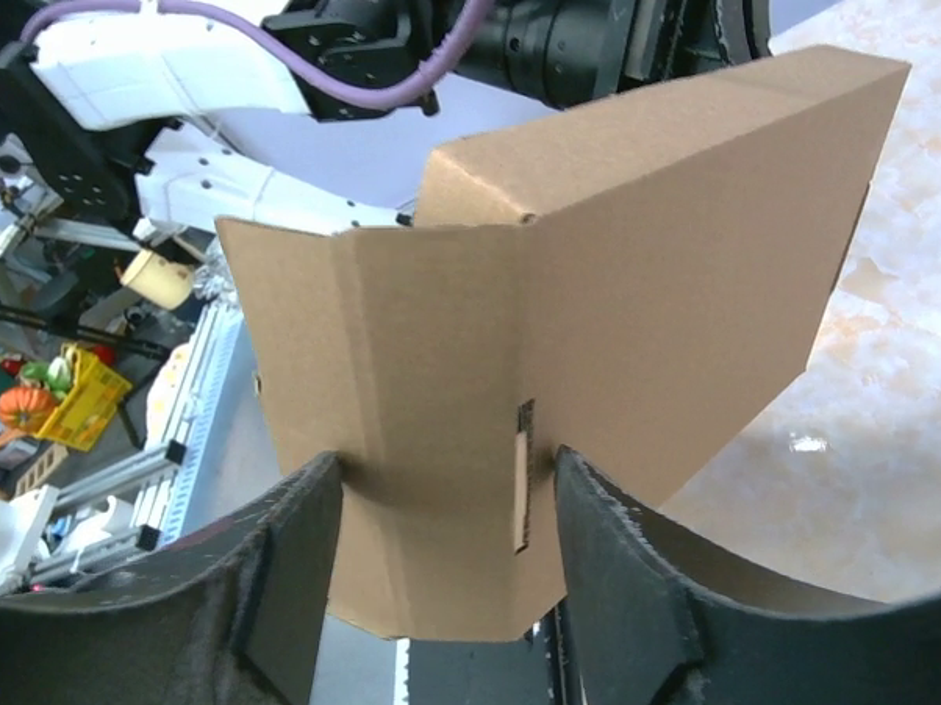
aim check on the cardboard at 608,282, tolerance 0.8 inches
no
how far till the fingertips are even with the cardboard at 608,282
A rough figure will do. Use a full sentence.
For the fingertips to be even with the cardboard at 608,282, the arm must advance 1 inch.
